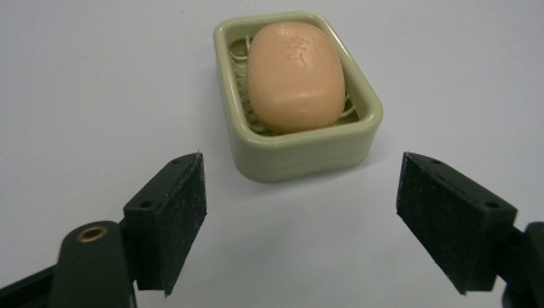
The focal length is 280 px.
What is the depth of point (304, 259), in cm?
13.7
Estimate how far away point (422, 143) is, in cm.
18.0
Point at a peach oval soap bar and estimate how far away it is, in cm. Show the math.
Location: (295, 75)
Edge pixels: (248, 82), (342, 69)
Span in the image = √((342 − 248)² + (82 − 69)²) = 95 px
Actual span ≈ 5.4 cm
Depth = focal length × actual span / span in the image = 280 × 5.4 / 95 = 15.9 cm
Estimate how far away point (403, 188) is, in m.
0.095
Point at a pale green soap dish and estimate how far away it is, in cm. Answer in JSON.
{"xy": [275, 157], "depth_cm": 14.5}
